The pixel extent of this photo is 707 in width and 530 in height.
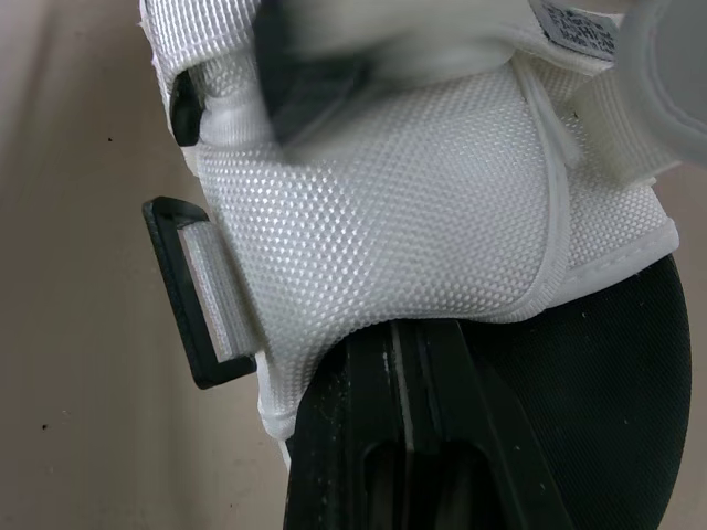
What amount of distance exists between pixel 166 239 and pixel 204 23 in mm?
35

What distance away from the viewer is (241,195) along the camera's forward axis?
0.241ft

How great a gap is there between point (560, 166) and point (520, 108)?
0.043ft

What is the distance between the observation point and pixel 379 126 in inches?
2.78

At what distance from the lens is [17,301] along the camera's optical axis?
0.387ft

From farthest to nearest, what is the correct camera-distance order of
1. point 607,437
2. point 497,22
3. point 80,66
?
point 80,66 > point 607,437 > point 497,22

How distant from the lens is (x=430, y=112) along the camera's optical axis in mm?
74

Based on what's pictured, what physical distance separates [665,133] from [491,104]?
0.091 ft

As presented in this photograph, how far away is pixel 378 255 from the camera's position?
0.07 metres

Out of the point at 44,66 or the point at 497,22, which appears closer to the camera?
the point at 497,22

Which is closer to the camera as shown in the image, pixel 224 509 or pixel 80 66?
pixel 224 509

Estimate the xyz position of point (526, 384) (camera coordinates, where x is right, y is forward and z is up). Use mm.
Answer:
(35, 89, -24)

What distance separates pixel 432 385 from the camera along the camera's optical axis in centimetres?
6.0

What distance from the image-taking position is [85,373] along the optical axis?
0.11 m

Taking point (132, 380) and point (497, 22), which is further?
point (132, 380)

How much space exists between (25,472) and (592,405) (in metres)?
0.13

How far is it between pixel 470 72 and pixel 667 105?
30 mm

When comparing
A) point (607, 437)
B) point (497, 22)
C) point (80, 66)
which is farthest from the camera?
point (80, 66)

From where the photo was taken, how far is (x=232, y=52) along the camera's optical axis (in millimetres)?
67

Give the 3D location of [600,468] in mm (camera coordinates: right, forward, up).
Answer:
(51, 89, -42)

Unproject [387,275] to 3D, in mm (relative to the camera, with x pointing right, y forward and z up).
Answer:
(5, 66, -1)

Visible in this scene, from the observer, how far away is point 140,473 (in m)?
0.10

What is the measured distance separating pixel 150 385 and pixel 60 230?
0.184 ft
